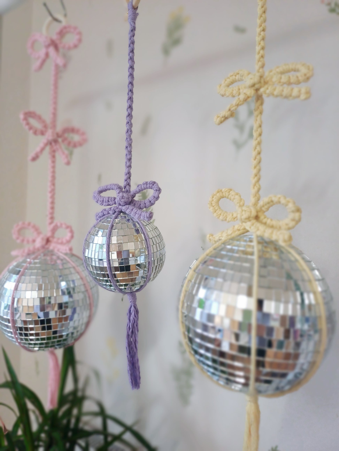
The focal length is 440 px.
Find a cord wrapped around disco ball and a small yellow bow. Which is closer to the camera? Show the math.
Cord wrapped around disco ball: at (126, 232), depth ≈ 35.2 cm
Small yellow bow: at (265, 86), depth ≈ 31.4 cm
Depths: 31.4 < 35.2
Answer: small yellow bow
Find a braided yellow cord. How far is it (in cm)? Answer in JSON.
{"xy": [258, 208], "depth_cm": 32.2}
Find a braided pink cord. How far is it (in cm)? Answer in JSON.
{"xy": [55, 146], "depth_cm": 46.6}
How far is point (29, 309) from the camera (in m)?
0.391
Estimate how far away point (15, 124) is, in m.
0.558
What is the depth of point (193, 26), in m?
0.483
